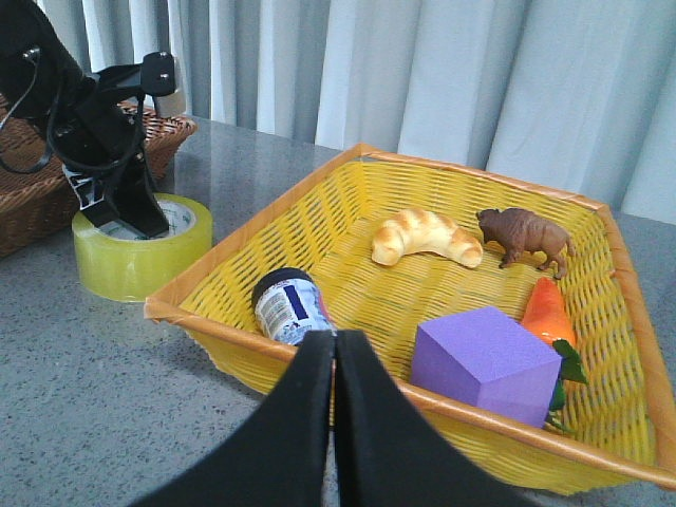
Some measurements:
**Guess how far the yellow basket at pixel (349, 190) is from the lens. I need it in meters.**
The yellow basket at pixel (349, 190) sits about 0.485 m away.

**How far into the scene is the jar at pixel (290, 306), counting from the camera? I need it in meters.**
It's roughly 0.309 m from the lens.

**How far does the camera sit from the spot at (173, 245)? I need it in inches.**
I'd say 14.7 in.

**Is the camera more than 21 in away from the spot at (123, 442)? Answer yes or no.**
no

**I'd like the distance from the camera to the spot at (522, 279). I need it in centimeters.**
Roughly 43.8 cm from the viewpoint.

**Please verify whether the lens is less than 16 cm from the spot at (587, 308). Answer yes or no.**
no

